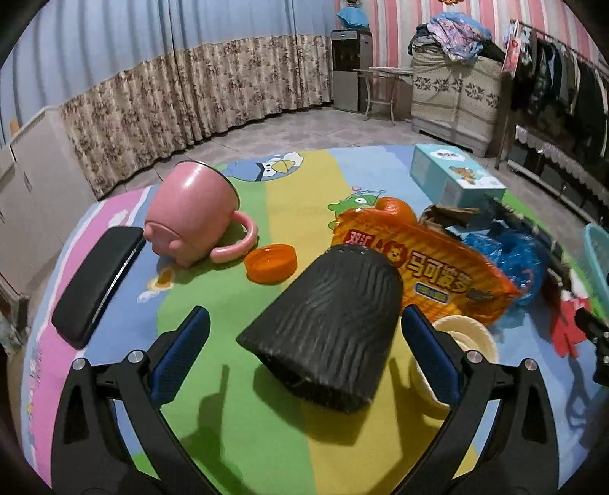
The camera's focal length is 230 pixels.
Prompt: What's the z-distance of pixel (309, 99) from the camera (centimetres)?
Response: About 243.8cm

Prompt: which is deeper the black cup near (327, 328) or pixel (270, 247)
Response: Pixel (270, 247)

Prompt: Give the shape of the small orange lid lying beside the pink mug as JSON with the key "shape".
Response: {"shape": "round"}

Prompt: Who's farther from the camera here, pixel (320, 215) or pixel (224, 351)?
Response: Pixel (320, 215)

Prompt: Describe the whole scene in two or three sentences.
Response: A table with a colourful striped, cartoon-printed covering holds a pink mug, a black ribbed cup, an orange lid, a black case, an orange packet and a light blue box, with black gripper fingers in the foreground. Behind it, the room has blue and floral curtains, a pink striped wall and a tiled floor. Clothes hang on a rack at the right, near a cloth-covered piece of furniture with more fabric piled on top.

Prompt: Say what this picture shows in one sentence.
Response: A black gripper reaches over a colourful striped table holding a black ribbed cup, a pink mug on its side, an orange snack packet and other items.

